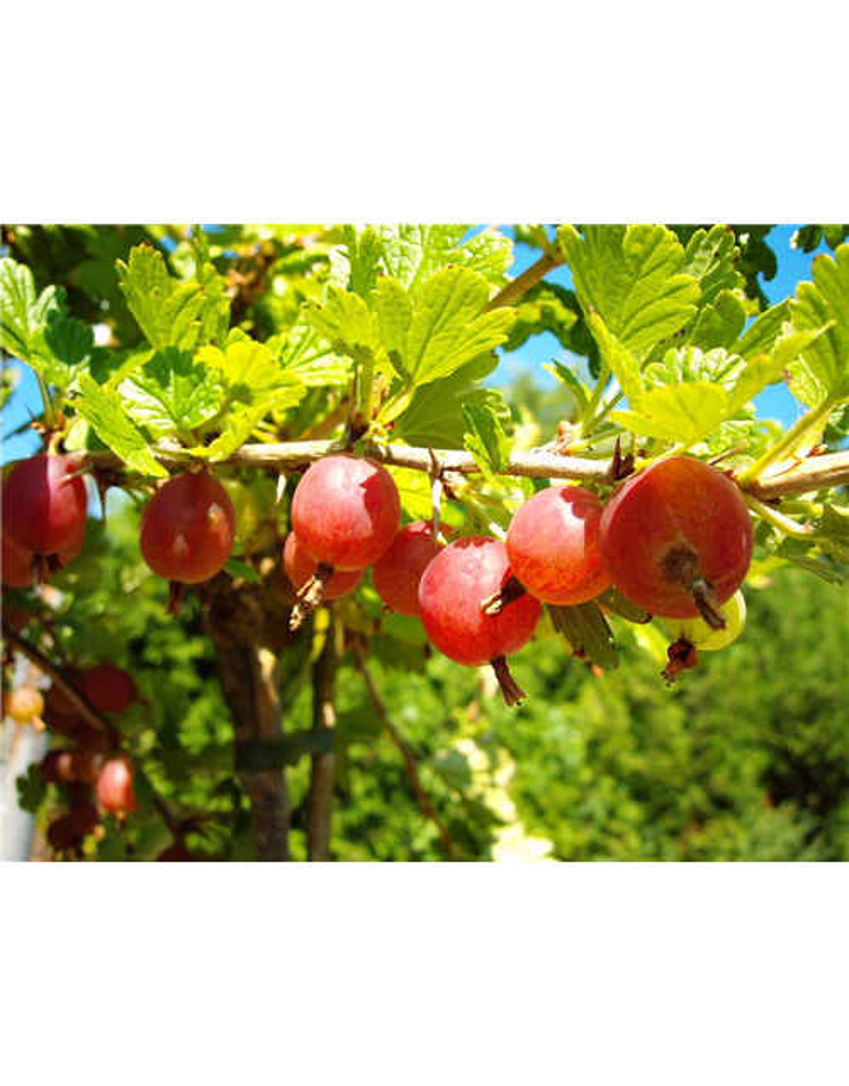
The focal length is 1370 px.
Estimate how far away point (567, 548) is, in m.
0.180
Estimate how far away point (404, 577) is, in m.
0.208
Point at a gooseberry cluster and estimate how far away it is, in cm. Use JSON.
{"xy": [534, 564], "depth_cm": 18.1}
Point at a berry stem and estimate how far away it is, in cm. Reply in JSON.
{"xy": [787, 443], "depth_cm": 18.1}
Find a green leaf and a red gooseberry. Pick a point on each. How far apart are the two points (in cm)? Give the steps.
Green leaf: at (632, 280), depth ~ 19.6 cm
Red gooseberry: at (678, 540), depth ~ 17.1 cm
Offset across the image ~ 3.7 cm
Depth offset = 19.6 - 17.1 = 2.5 cm
Total distance = sqrt(offset across the image**2 + depth offset**2) = sqrt(3.7**2 + 2.5**2) = 4.5 cm
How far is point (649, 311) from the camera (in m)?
0.197
